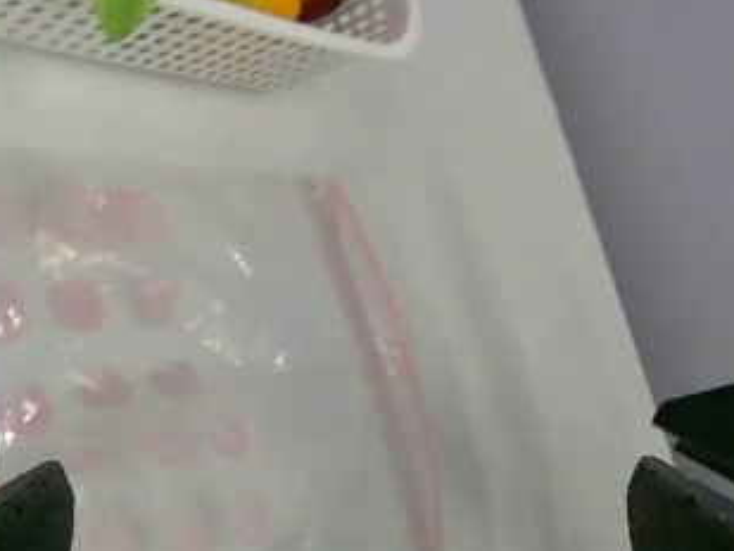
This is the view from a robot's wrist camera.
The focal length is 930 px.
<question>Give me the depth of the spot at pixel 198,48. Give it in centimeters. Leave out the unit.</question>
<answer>48.9</answer>
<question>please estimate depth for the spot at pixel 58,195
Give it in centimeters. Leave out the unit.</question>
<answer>41.3</answer>
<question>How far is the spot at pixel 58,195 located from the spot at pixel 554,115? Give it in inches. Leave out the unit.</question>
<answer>25.0</answer>
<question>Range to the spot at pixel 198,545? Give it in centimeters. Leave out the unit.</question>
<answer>40.3</answer>
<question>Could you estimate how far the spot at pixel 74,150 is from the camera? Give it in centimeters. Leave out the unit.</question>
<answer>43.1</answer>
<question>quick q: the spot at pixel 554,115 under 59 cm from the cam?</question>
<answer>No.</answer>
